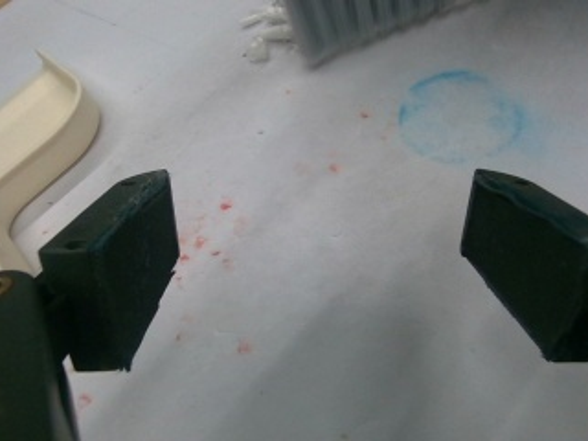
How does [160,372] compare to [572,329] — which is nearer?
[572,329]

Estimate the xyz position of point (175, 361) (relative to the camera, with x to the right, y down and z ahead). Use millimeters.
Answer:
(-39, 46, 132)

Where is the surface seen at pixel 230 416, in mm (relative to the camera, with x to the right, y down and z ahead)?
(-19, 58, 118)

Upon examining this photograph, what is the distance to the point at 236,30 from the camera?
0.227m

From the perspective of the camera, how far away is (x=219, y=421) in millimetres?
118

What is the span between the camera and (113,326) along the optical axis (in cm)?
7.1

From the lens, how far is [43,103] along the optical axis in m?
0.233

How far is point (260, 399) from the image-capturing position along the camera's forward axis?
0.118 m

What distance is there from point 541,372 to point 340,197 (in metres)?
0.082

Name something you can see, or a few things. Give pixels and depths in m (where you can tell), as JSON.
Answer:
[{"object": "faint blue ring", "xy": [460, 114]}, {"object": "brush bristles", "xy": [359, 22], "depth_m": 0.185}]

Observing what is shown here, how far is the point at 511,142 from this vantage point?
5.59 inches

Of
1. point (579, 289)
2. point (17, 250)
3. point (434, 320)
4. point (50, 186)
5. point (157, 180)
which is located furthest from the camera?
point (50, 186)

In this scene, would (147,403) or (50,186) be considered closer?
(147,403)

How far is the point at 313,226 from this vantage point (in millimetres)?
145

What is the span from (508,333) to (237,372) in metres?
0.080

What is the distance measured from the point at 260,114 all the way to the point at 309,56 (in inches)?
1.50

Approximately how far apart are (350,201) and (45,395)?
0.115 meters

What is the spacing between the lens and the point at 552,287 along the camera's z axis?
0.253 feet
